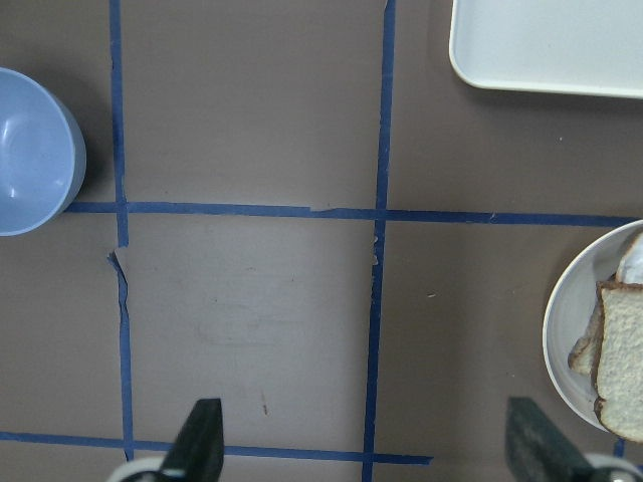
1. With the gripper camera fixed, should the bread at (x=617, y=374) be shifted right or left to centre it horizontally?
left
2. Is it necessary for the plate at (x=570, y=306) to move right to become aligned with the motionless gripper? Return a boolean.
false
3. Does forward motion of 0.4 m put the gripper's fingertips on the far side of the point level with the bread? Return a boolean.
true
